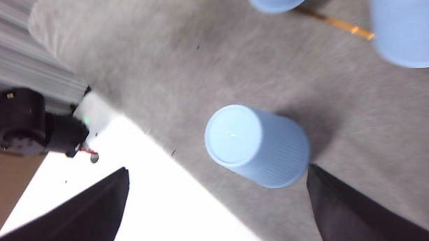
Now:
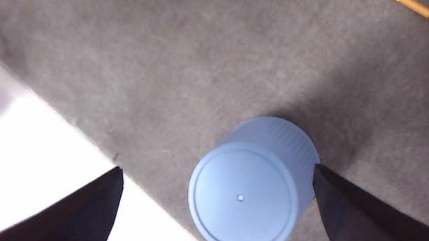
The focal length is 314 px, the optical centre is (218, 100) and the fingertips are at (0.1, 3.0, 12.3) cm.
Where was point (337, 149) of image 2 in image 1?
[320, 133]
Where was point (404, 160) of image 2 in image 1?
[366, 137]
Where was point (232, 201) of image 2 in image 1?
[227, 137]
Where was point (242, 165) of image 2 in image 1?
[233, 116]
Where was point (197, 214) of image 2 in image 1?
[209, 148]
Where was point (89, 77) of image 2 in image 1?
[158, 102]
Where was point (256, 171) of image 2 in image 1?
[240, 119]
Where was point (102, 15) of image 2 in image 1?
[168, 63]
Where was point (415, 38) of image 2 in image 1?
[365, 54]
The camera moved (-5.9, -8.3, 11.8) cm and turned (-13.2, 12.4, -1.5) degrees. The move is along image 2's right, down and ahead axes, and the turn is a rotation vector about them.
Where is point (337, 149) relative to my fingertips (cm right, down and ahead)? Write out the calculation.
Match in image 1: (320, 133)
Lens distortion: small
Without the rotation = (320, 133) rotated by (13.2, -12.4, 1.5) degrees = (249, 62)
Shift in x = 249 - 337 = -88 px
Pixels from centre = 249 - 218 = 31 px
Depth = (focal length * move right - pixels from centre * move ahead) / shift = (314 * (-5.9) - 31 * 11.8) / (-88) = (-1852.6 - 365.8) / (-88) = -2218.4 / (-88) = 25.2 cm
Right of the camera = (x - centre x) * depth / focal length = (337 - 218) * 25.2 / 314 = 9.6 cm
Down from the camera = (y - centre y) * depth / focal length = (149 - 100) * 25.2 / 314 = 3.9 cm
From the fingertips = (right, down, depth) - fingertips = (9.6, 3.9, 25.2) - (0.1, 3.0, 12.3) = (9.5, 0.9, 12.9) cm
Between the fingers? no
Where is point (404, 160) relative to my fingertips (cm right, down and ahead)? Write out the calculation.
Match in image 1: (366, 137)
Lens distortion: small
Without the rotation = (366, 137) rotated by (13.2, -12.4, 1.5) degrees = (289, 67)
Shift in x = 289 - 404 = -115 px
Pixels from centre = 289 - 218 = 71 px
Depth = (focal length * move right - pixels from centre * move ahead) / shift = (314 * (-5.9) - 71 * 11.8) / (-115) = (-1852.6 - 837.8) / (-115) = -2690.4 / (-115) = 23.4 cm
Right of the camera = (x - centre x) * depth / focal length = (404 - 218) * 23.4 / 314 = 13.9 cm
Down from the camera = (y - centre y) * depth / focal length = (160 - 100) * 23.4 / 314 = 4.5 cm
From the fingertips = (right, down, depth) - fingertips = (13.9, 4.5, 23.4) - (0.1, 3.0, 12.3) = (13.8, 1.5, 11.1) cm
Between the fingers? no
